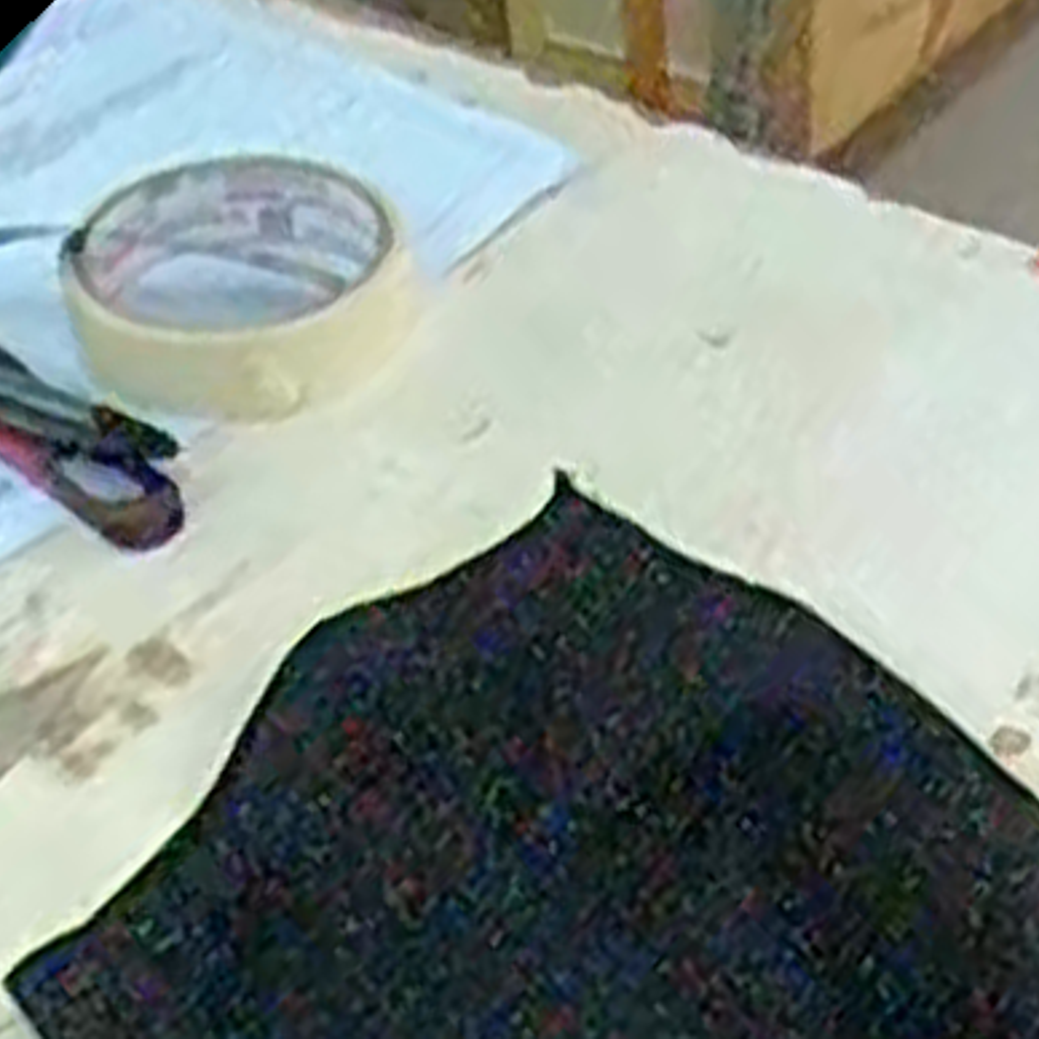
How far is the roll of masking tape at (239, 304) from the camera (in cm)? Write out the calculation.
Edges: (61, 290), (418, 290)
Physical size: about 9.5 cm
Apparent size = 418 - 61 = 357 px
Focal length: about 2010 px
Distance = focal length * physical size / apparent size = 2010 * 9.5 / 357 = 53.5 cm
